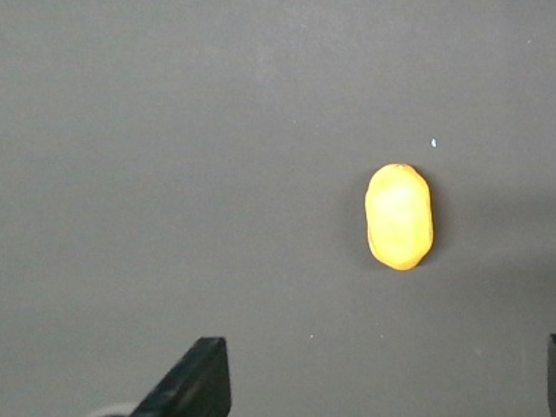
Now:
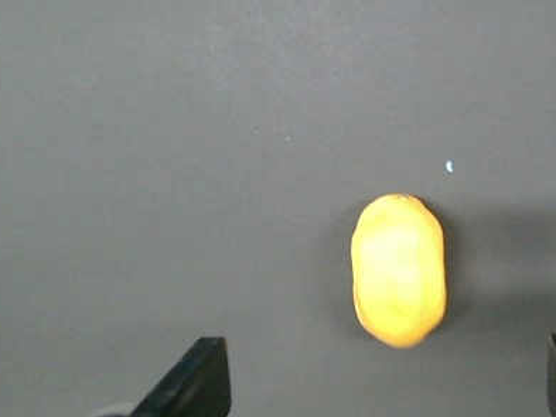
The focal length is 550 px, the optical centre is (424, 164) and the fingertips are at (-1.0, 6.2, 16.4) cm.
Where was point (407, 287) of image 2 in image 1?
[405, 228]
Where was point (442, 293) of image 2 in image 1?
[429, 231]
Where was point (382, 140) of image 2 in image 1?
[385, 125]
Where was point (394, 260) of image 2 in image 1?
[395, 209]
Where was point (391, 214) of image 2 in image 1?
[392, 177]
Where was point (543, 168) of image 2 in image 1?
[502, 143]
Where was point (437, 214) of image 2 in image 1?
[426, 177]
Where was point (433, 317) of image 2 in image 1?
[424, 248]
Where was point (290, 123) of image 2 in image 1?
[318, 115]
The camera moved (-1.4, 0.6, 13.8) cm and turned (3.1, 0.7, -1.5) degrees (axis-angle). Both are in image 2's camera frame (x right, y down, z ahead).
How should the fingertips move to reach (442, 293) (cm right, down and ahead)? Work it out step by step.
In image 1: (429, 231)
Lens distortion: small
With the camera's turn undone = (429, 231) rotated by (-3.1, -0.7, 1.5) degrees = (420, 261)
Disparity in y = 261 − 293 = -32 px
Pixels from centre = 261 − 164 = 97 px
Depth = (focal length × move down − pixels from centre × move ahead) / disparity = (550 × 0.6 − 97 × 13.8) / (-32) = (330 − 1338.6) / (-32) = -1008.6 / (-32) = 31.5 cm
Right of the camera = (x − centre x) × depth / focal length = (442 − 424) × 31.5 / 550 = 1.0 cm
Down from the camera = (y − centre y) × depth / focal length = (293 − 164) × 31.5 / 550 = 7.4 cm
From the fingertips = (right, down, depth) − fingertips = (1.0, 7.4, 31.5) − (-1.0, 6.2, 16.4) = (2.0, 1.2, 15.1) cm
Between the fingers? no
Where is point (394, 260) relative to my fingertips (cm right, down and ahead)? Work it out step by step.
In image 1: (395, 209)
Lens distortion: small
With the camera's turn undone = (395, 209) rotated by (-3.1, -0.7, 1.5) degrees = (386, 238)
Disparity in y = 238 − 260 = -22 px
Pixels from centre = 238 − 164 = 74 px
Depth = (focal length × move down − pixels from centre × move ahead) / disparity = (550 × 0.6 − 74 × 13.8) / (-22) = (330 − 1021.2) / (-22) = -691.2 / (-22) = 31.4 cm
Right of the camera = (x − centre x) × depth / focal length = (394 − 424) × 31.4 / 550 = -1.7 cm
Down from the camera = (y − centre y) × depth / focal length = (260 − 164) × 31.4 / 550 = 5.5 cm
From the fingertips = (right, down, depth) − fingertips = (-1.7, 5.5, 31.4) − (-1.0, 6.2, 16.4) = (-0.7, -0.7, 15.0) cm
Between the fingers? no
